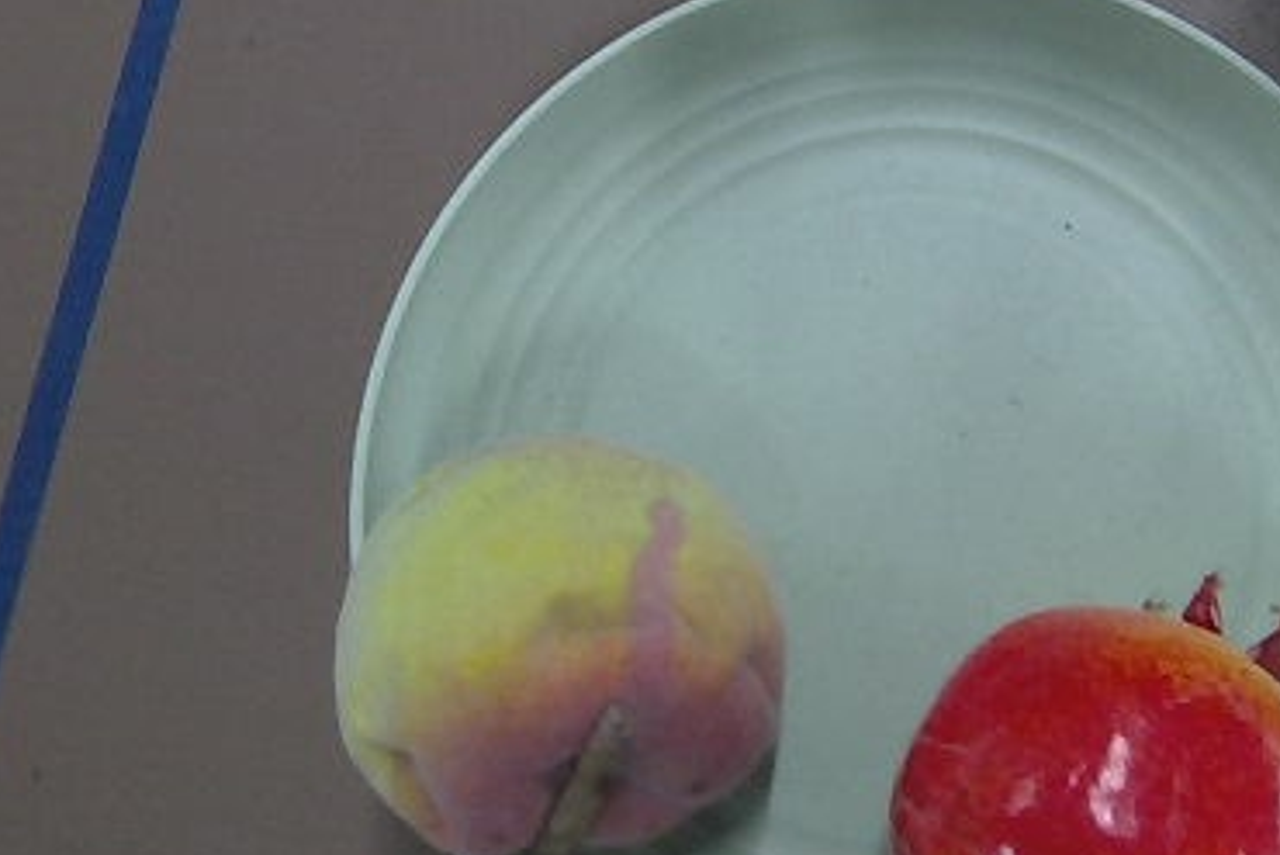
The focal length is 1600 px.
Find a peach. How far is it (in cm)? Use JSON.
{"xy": [562, 614], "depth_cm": 27.1}
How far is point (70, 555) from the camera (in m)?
0.366
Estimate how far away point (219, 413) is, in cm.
36.9
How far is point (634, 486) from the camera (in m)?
0.293
